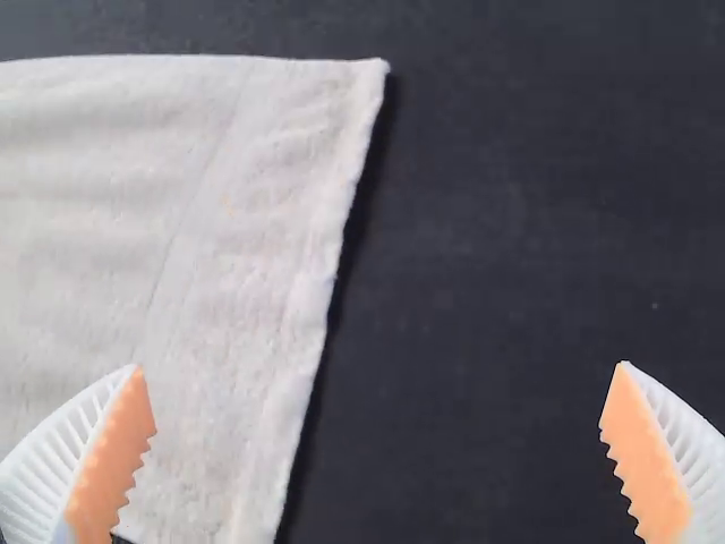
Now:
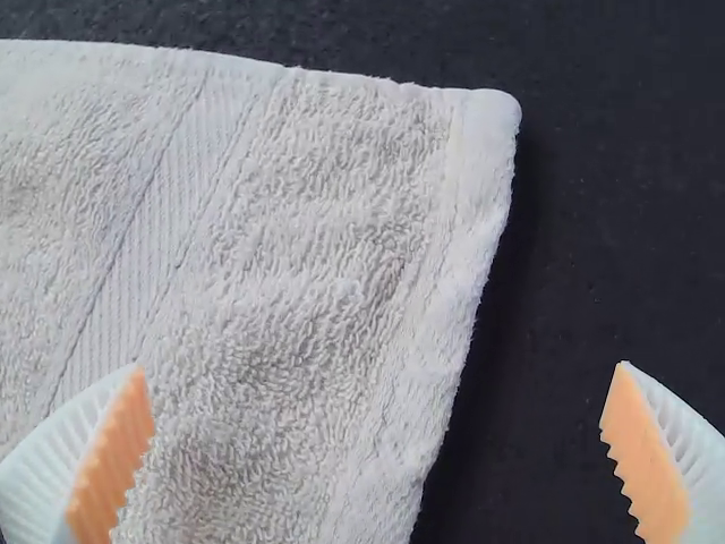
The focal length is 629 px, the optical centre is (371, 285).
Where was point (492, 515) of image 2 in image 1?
[394, 213]
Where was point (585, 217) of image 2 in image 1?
[433, 104]
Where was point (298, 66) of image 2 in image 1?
[301, 58]
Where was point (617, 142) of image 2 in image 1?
[452, 74]
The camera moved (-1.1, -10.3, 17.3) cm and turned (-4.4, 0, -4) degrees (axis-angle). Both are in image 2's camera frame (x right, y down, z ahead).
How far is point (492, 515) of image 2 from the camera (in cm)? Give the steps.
Same point in image 1: (394, 213)
Lens distortion: too large to triangulate
Depth by eye ≈ 11.9 cm
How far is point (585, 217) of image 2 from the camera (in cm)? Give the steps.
Same point in image 1: (433, 104)
Lens distortion: too large to triangulate
Depth by eye ≈ 14.3 cm
